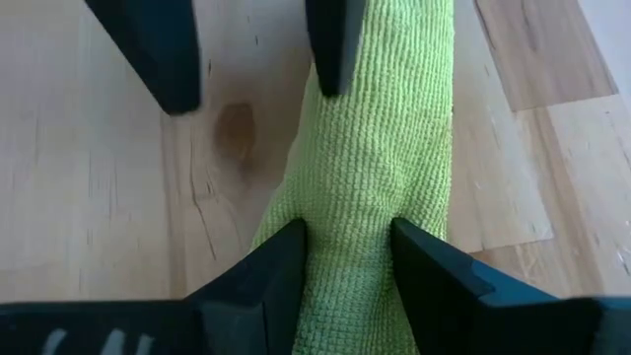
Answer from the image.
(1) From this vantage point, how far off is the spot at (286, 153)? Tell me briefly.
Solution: Roughly 4.5 inches from the viewpoint.
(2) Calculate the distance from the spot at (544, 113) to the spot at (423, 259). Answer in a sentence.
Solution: It comes to 3.1 inches.
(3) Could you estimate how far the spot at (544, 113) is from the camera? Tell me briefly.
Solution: About 4.5 inches.
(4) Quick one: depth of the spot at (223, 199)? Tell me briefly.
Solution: 4.4 inches, roughly.
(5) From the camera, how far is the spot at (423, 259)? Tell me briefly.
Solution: Roughly 3.1 inches from the viewpoint.
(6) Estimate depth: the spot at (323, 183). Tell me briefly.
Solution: Somewhere near 3.9 inches.
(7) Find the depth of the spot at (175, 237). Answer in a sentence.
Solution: It's roughly 4.3 inches from the lens.
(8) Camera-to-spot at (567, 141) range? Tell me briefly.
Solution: 4.4 inches, roughly.
